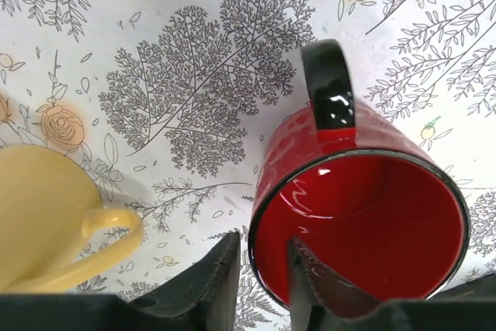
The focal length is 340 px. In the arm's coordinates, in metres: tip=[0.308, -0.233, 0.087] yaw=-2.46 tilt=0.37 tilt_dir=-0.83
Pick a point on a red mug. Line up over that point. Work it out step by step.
Red mug: at (346, 184)
Going straight down, the gripper lands at: (261, 238)
Error right in the picture ≈ 0.048 m
Error up in the picture ≈ -0.001 m
Picture right, in the arm's axes = (cos(yaw), sin(yaw)) = (cos(-2.46), sin(-2.46)) = (-0.777, -0.630)
Picture up, in the arm's axes = (-sin(yaw), cos(yaw)) = (0.630, -0.777)
Move = error right · picture right + error up · picture up = 0.048 · (-0.777, -0.630) + (-0.001) · (0.630, -0.777) = (-0.038, -0.029) m
Goal = tip + move = (0.308, -0.233) + (-0.038, -0.029) = (0.270, -0.262) m
Length of the move = √((-0.038)² + (-0.029)²) = 0.048 m
Lined up before the move (within 0.02 m)? 0.048 ≥ 0.02, so no
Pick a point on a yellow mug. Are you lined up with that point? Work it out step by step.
Yellow mug: at (46, 210)
Going straight down, the gripper lands at: (261, 238)
Error right in the picture ≈ -0.121 m
Error up in the picture ≈ -0.009 m (measured parallel to the ground, though from here the point appears above the landing spot)
Picture right, in the arm's axes = (cos(yaw), sin(yaw)) = (cos(-2.46), sin(-2.46)) = (-0.777, -0.630)
Picture up, in the arm's axes = (-sin(yaw), cos(yaw)) = (0.630, -0.777)
Move = error right · picture right + error up · picture up = -0.121 · (-0.777, -0.630) + (-0.009) · (0.630, -0.777) = (0.088, 0.083) m
Goal = tip + move = (0.308, -0.233) + (0.088, 0.083) = (0.396, -0.150) m
Length of the move = √(0.088² + 0.083²) = 0.121 m
Lined up (within 0.02 m)? 0.121 ≥ 0.02, so no
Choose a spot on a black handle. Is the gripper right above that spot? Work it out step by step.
Black handle: at (325, 69)
Going straight down, the gripper lands at: (261, 238)
Error right in the picture ≈ 0.022 m
Error up in the picture ≈ 0.071 m
Picture right, in the arm's axes = (cos(yaw), sin(yaw)) = (cos(-2.46), sin(-2.46)) = (-0.777, -0.630)
Picture up, in the arm's axes = (-sin(yaw), cos(yaw)) = (0.630, -0.777)
Move = error right · picture right + error up · picture up = 0.022 · (-0.777, -0.630) + 0.071 · (0.630, -0.777) = (0.028, -0.069) m
Goal = tip + move = (0.308, -0.233) + (0.028, -0.069) = (0.336, -0.302) m
Length of the move = √(0.028² + (-0.069)²) = 0.074 m
Lined up (within 0.02 m)? 0.074 ≥ 0.02, so no
